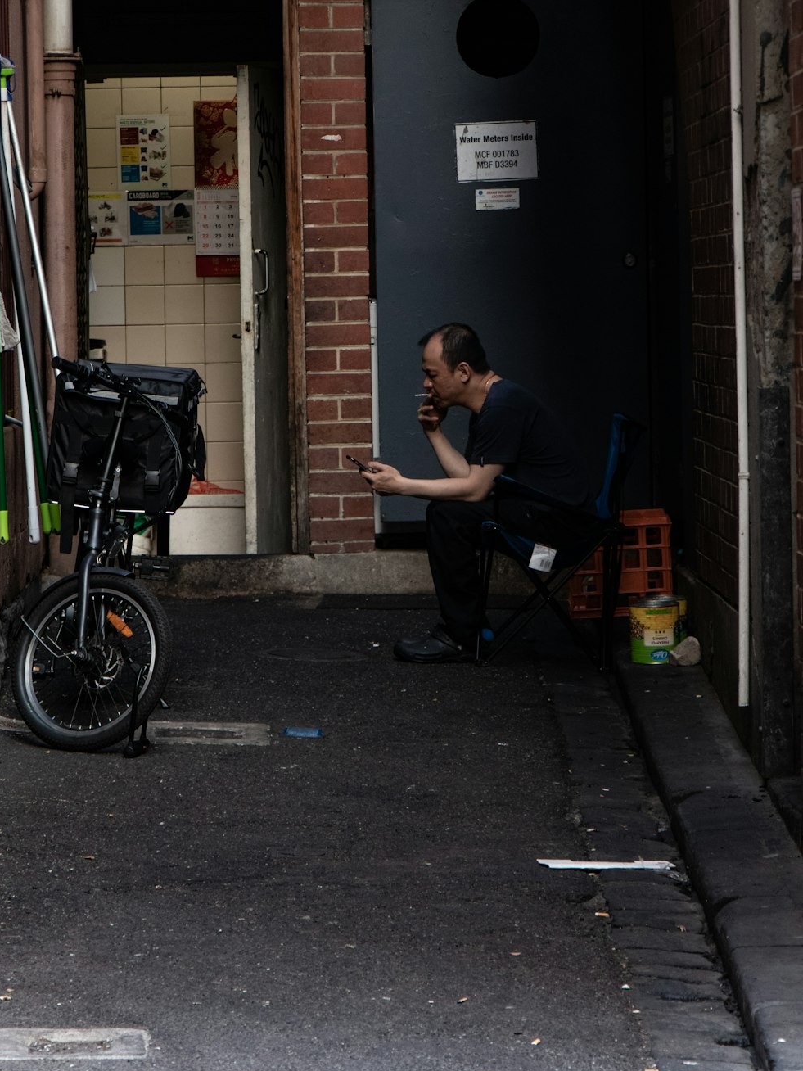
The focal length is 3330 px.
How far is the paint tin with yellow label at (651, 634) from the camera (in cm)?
1316.4
